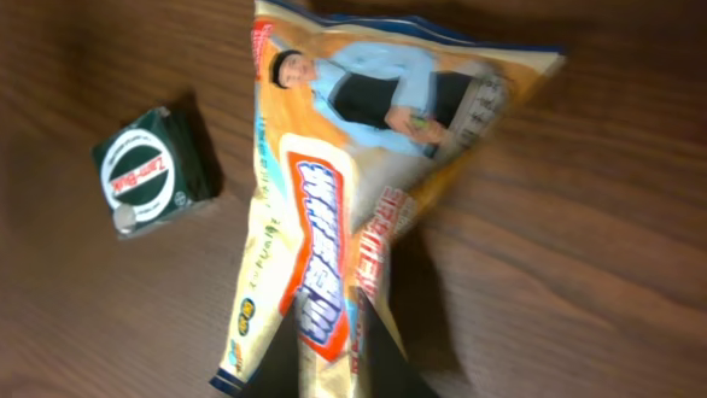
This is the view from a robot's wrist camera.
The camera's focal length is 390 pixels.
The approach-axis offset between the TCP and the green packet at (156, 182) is 13.5 cm.
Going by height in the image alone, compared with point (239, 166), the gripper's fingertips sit lower.
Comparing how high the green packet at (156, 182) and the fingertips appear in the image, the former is higher.
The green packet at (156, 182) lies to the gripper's left.
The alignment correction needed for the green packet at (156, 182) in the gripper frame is 9.5 cm to the left and 2.6 cm down.
